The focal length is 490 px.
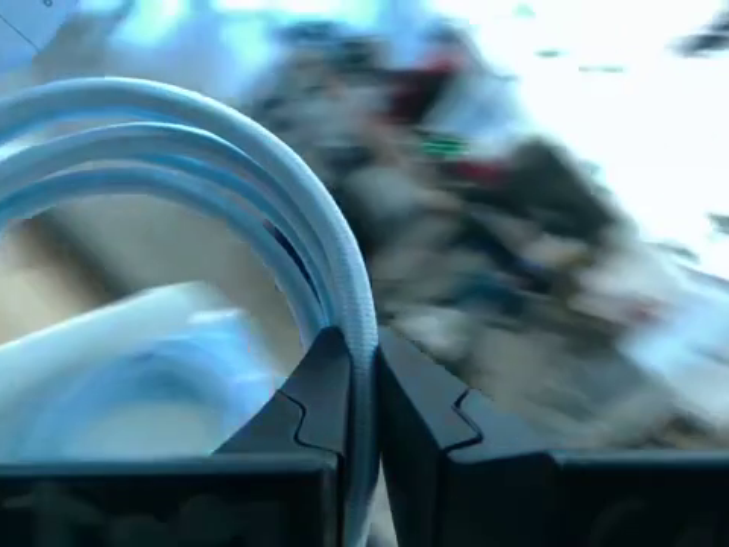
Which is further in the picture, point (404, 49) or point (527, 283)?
point (527, 283)

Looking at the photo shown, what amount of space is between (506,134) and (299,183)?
249.0cm

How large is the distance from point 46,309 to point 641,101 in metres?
2.832

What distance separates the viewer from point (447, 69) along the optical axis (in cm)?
231.9

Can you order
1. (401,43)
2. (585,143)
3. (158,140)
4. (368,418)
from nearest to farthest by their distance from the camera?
(368,418) → (158,140) → (401,43) → (585,143)

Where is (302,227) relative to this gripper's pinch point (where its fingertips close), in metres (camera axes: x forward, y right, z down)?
(0.002, -0.014, -0.029)

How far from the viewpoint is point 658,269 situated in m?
2.653

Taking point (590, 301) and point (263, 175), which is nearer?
point (263, 175)

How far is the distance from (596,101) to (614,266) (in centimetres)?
82.5

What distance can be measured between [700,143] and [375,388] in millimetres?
3071

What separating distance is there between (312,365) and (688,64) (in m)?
3.041

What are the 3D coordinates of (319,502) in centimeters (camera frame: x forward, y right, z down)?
(3.5, -0.3, 1.6)

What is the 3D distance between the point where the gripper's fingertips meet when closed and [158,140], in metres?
0.070

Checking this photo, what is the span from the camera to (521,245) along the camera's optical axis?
2546mm

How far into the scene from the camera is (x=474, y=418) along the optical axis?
0.225 ft

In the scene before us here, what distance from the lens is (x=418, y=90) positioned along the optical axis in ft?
7.640

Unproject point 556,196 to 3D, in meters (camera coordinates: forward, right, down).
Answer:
(2.506, 0.933, -0.377)

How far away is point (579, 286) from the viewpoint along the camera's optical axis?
8.622 feet

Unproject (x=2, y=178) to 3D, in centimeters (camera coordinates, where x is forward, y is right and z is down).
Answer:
(11.2, -8.8, -2.3)

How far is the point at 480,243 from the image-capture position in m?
2.525

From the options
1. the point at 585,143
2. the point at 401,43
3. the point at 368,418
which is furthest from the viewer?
the point at 585,143

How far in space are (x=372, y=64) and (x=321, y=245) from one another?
93.58 inches

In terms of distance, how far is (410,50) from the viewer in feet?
7.490

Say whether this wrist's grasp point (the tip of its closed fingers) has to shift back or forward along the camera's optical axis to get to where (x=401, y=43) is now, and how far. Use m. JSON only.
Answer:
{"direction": "forward", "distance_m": 2.162}

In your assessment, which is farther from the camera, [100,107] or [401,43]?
[401,43]

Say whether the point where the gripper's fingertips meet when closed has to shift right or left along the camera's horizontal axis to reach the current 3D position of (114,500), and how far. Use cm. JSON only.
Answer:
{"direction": "left", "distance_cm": 1.7}

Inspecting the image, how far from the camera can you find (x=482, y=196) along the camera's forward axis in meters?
2.472
